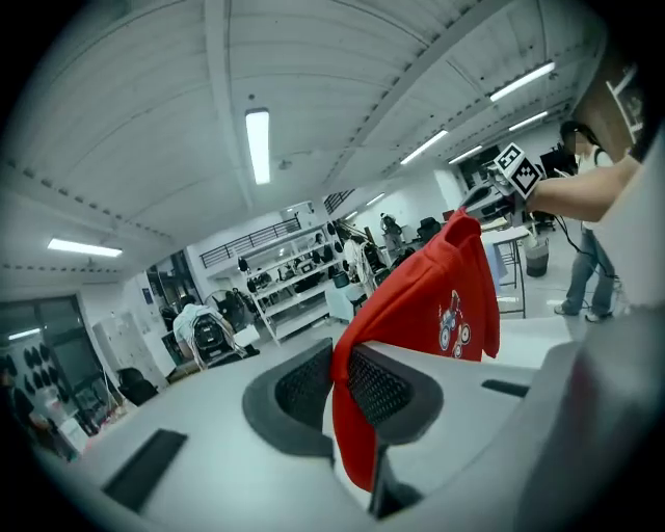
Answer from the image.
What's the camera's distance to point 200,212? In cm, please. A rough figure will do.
Its depth is about 223cm.
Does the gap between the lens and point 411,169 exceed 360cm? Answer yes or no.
Yes
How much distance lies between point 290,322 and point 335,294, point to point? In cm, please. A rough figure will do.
My estimate is 145cm.
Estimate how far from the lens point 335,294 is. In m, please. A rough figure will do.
2.40m or so.
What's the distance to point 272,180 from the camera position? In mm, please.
2588mm from the camera.
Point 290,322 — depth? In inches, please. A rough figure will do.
Roughly 125in from the viewpoint.
